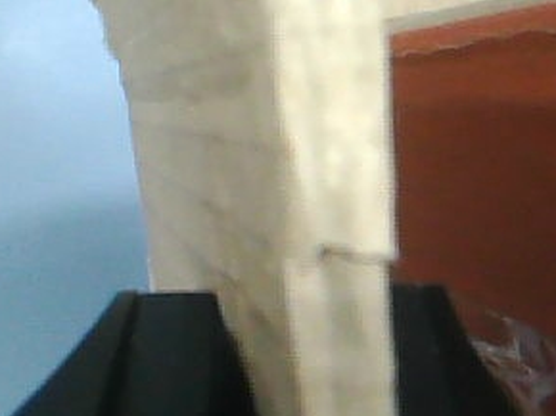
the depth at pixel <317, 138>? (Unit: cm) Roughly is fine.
Approximately 9 cm
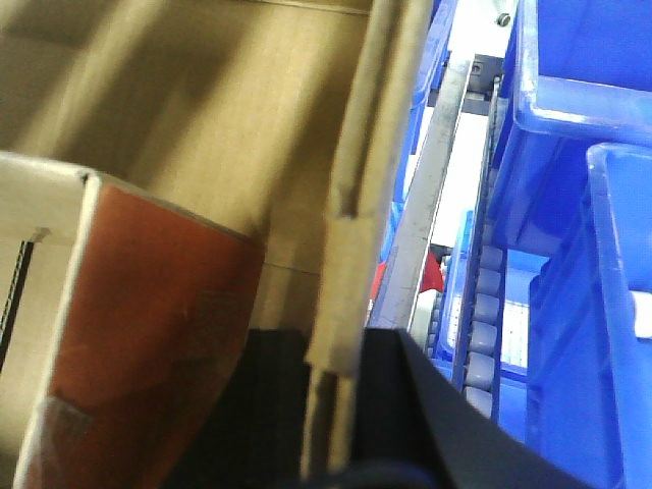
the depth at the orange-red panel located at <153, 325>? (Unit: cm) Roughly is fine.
Approximately 16 cm
